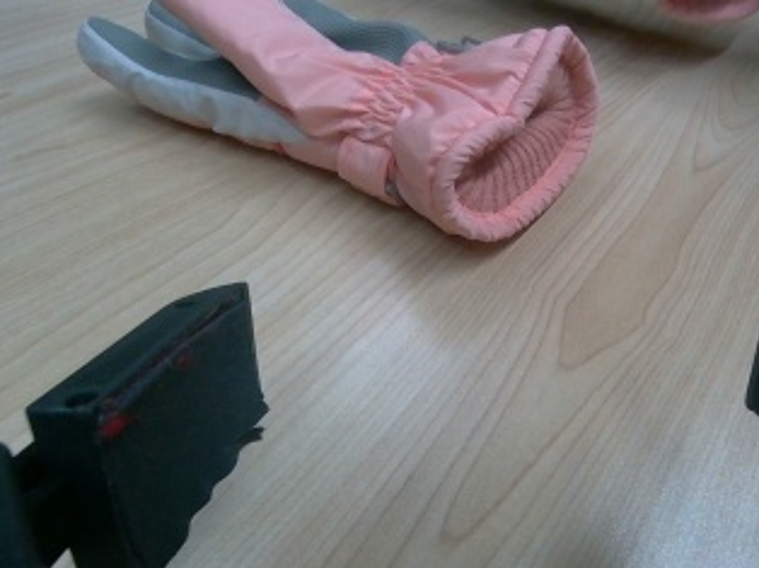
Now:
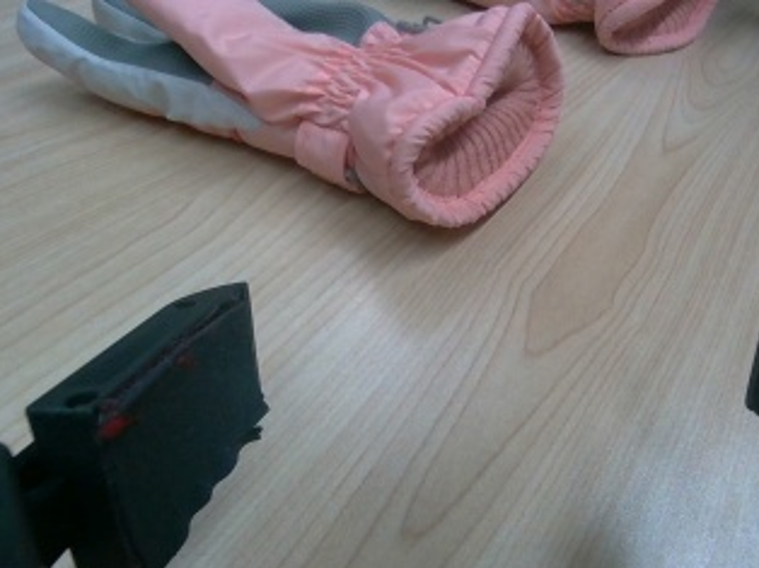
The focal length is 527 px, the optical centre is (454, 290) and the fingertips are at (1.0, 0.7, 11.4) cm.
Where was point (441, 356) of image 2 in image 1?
[477, 366]
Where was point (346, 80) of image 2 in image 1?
[389, 98]
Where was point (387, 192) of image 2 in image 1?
[428, 206]
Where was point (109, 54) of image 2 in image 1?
[163, 69]
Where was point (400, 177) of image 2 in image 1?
[442, 193]
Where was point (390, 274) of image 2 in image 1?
[428, 285]
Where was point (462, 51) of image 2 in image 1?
[503, 73]
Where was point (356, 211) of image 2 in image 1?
[394, 224]
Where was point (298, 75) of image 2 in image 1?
[344, 92]
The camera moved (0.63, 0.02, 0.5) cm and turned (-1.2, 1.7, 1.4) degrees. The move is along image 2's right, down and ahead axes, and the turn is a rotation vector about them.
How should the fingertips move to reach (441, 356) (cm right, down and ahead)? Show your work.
In image 1: (477, 366)
Lens distortion: small
Corrected for the turn = (477, 366) rotated by (1.2, -1.7, -1.4) degrees = (463, 354)
Shift in x = 463 - 441 = 22 px
Pixels from centre = 463 - 454 = 9 px
Depth = (focal length * move right - pixels from centre * move ahead) / shift = (527 * 0.63 - 9 * 0.5) / 22 = (332.01 - 4.5) / 22 = 327.51 / 22 = 14.9 cm
Right of the camera = (x - centre x) * depth / focal length = (441 - 454) * 14.9 / 527 = -0.4 cm
Down from the camera = (y - centre y) * depth / focal length = (356 - 290) * 14.9 / 527 = 1.9 cm
Offset = (right, down, depth) - fingertips = (-0.4, 1.9, 14.9) - (1.0, 0.7, 11.4) = (-1.4, 1.2, 3.5) cm
Between the fingers? no
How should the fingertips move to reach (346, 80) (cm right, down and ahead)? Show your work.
In image 1: (389, 98)
Lens distortion: small
Corrected for the turn = (389, 98) rotated by (1.2, -1.7, -1.4) degrees = (368, 86)
Shift in x = 368 - 346 = 22 px
Pixels from centre = 368 - 454 = -86 px
Depth = (focal length * move right - pixels from centre * move ahead) / shift = (527 * 0.63 - (-86) * 0.5) / 22 = (332.01 - (-43)) / 22 = 375.01 / 22 = 17.0 cm
Right of the camera = (x - centre x) * depth / focal length = (346 - 454) * 17.0 / 527 = -3.5 cm
Down from the camera = (y - centre y) * depth / focal length = (80 - 290) * 17.0 / 527 = -6.8 cm
Offset = (right, down, depth) - fingertips = (-3.5, -6.8, 17.0) - (1.0, 0.7, 11.4) = (-4.5, -7.5, 5.6) cm
Between the fingers? no
